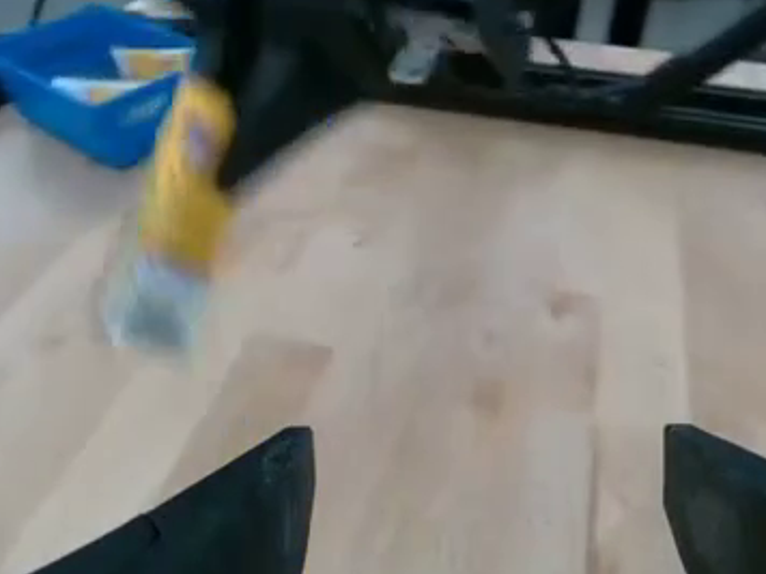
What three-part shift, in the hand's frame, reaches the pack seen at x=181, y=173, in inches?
Left: 3.5 inches, up: 1.0 inches and forward: 5.4 inches.
